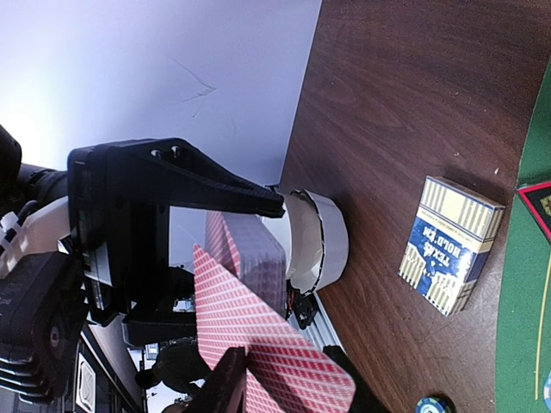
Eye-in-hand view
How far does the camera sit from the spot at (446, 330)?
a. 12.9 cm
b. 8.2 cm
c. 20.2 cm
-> c.
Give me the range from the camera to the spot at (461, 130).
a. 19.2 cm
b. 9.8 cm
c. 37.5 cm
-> a.
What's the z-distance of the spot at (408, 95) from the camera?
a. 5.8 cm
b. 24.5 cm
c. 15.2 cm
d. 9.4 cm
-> b.
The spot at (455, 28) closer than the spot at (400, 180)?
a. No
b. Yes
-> b.
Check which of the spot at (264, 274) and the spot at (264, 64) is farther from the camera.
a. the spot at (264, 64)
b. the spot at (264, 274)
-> a.
